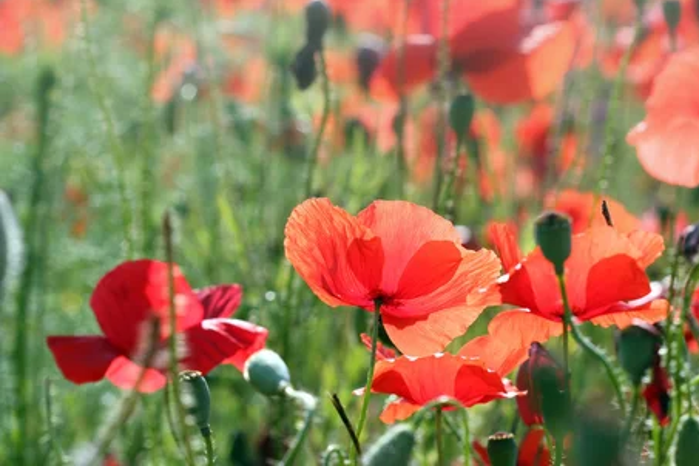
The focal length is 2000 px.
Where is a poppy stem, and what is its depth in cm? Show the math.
Position in the image: (369, 371)
Edge pixels: (358, 454), (378, 301)
Size in pixels = sqrt((378 - 358)^2 + (454 - 301)^2) = 154 px
Physical size: about 4.3 cm
Distance = focal length * physical size / size in pixels = 2000 * 4.3 / 154 = 55.8 cm
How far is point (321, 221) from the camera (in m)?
0.569
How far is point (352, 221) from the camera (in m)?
0.567
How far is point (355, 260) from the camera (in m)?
0.574
